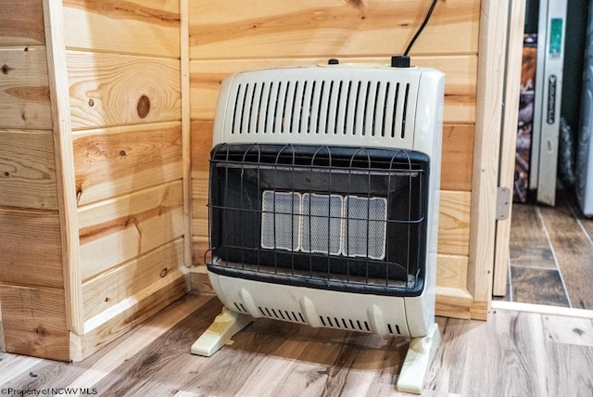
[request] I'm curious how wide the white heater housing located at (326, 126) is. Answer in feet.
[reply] I'd estimate 1.6 ft.
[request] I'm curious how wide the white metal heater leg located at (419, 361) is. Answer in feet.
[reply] I'd estimate 0.2 ft.
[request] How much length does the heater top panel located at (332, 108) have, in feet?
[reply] It's about 1.6 ft long.
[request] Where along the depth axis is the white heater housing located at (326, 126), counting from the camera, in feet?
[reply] Looks like 6.6 ft.
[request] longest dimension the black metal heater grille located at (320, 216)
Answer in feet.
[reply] Probably 1.5 ft.
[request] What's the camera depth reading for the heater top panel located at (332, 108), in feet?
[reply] 6.6 ft or so.
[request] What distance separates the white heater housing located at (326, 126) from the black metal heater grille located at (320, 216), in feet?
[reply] They're about 0.6 ft apart.
